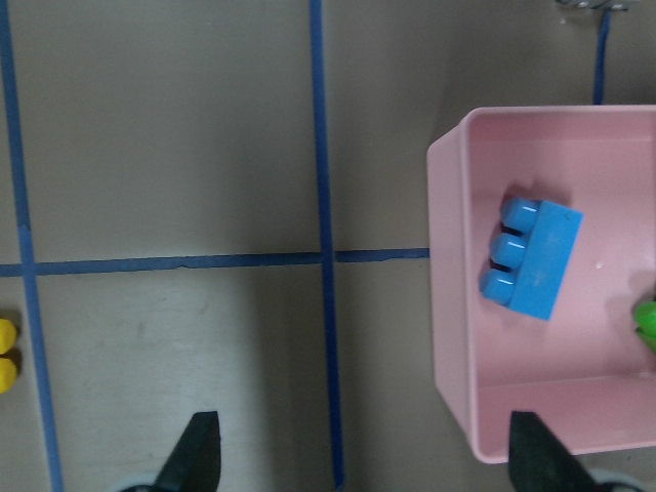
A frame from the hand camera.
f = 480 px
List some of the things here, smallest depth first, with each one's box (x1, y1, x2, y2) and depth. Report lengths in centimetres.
yellow toy block: [0, 319, 17, 355], 39.3 cm
yellow toy block: [0, 358, 17, 394], 39.4 cm
blue toy block: [480, 198, 583, 321], 40.5 cm
pink plastic bin: [427, 107, 656, 463], 46.3 cm

